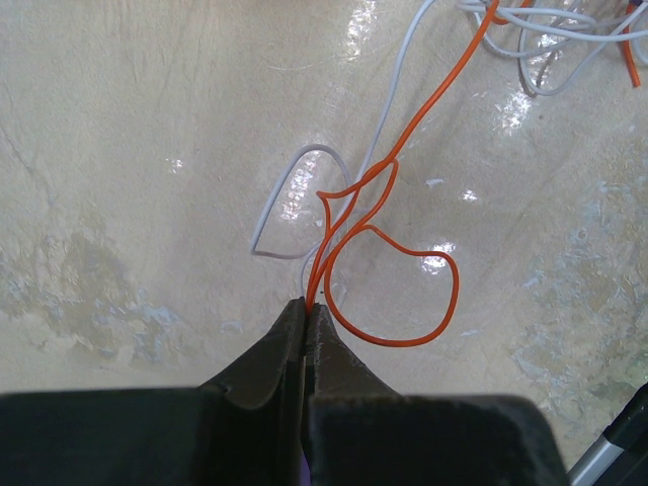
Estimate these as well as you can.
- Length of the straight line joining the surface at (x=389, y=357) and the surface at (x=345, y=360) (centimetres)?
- 13.6 centimetres
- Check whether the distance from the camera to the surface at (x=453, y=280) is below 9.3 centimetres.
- no
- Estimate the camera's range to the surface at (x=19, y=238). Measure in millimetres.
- 231 millimetres
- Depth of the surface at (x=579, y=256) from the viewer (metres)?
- 0.185 metres
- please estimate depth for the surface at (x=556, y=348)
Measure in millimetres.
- 201 millimetres
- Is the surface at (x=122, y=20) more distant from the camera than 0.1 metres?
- yes
